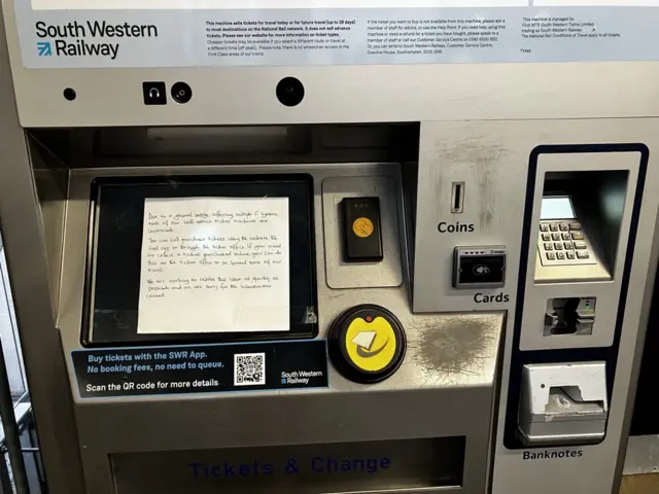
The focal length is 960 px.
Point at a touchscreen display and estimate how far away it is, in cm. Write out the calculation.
Pixel: (201, 259)
Edge pixels: (88, 268), (312, 251)
Apparent size = √((312 − 88)² + (268 − 251)²) = 225 px
Real size ≈ 29.8 cm
Distance = focal length × real size / apparent size = 960 × 29.8 / 225 = 127.1 cm
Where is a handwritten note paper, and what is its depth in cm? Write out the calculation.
Pixel: (214, 266)
Edge pixels: (117, 268), (288, 255)
Apparent size = √((288 − 117)² + (268 − 255)²) = 171 px
Real size ≈ 22.6 cm
Distance = focal length × real size / apparent size = 960 × 22.6 / 171 = 126.9 cm
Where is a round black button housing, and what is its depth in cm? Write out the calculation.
Pixel: (367, 344)
Edge pixels: (341, 374), (391, 314)
Apparent size = √((391 − 341)² + (374 − 314)²) = 78 px
Real size ≈ 10.2 cm
Distance = focal length × real size / apparent size = 960 × 10.2 / 78 = 125.5 cm
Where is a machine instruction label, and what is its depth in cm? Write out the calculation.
Pixel: (201, 368)
Edge pixels: (75, 373), (326, 362)
Apparent size = √((326 − 75)² + (373 − 362)²) = 251 px
Real size ≈ 32.7 cm
Distance = focal length × real size / apparent size = 960 × 32.7 / 251 = 125.1 cm
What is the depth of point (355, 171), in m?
1.31
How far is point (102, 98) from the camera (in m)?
1.17
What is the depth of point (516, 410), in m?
1.31
